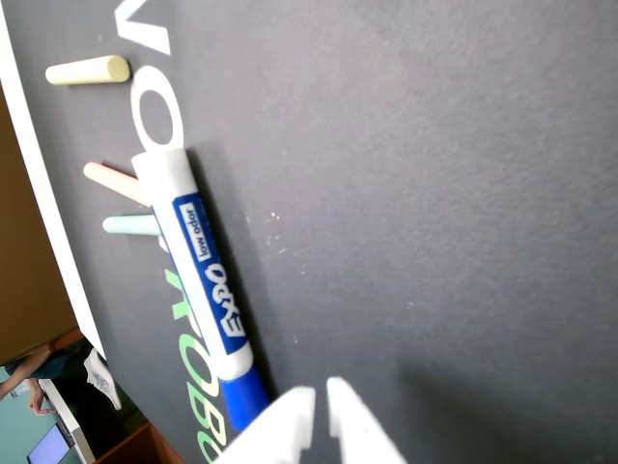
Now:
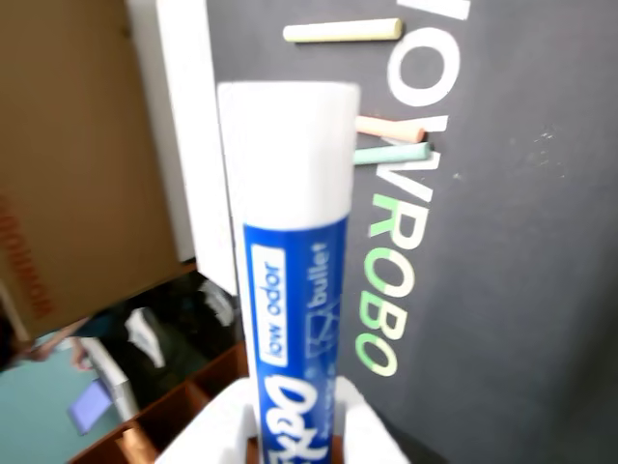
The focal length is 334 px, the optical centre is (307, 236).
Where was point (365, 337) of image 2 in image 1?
[202, 436]
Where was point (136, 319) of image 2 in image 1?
[93, 359]
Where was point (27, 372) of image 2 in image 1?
out of view
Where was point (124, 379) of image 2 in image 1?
[76, 426]
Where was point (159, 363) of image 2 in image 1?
[118, 405]
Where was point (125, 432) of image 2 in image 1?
out of view
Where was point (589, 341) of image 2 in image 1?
out of view
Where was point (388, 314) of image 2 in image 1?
[211, 415]
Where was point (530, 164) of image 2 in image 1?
[272, 252]
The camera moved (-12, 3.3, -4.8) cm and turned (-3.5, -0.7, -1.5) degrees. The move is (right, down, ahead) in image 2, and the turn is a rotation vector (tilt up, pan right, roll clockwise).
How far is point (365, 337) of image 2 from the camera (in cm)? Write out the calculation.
Same point in image 1: (202, 436)
Lens distortion: small
With the camera's turn undone = (202, 436) rotated by (3.5, 0.7, 1.5) degrees = (205, 406)
Parallax in x = 205 - 365 = -160 px
Pixels from centre = 205 - 307 = -102 px
Depth = (focal length * move right - pixels from centre * move ahead) / parallax = (334 * (-12) - (-102) * (-4.8)) / (-160) = (-4008 - 489.6) / (-160) = -4497.6 / (-160) = 28.1 cm
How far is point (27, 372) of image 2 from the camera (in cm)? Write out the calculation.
Same point in image 1: out of view, so can't triangulate
Depth by eye: about 152.2 cm
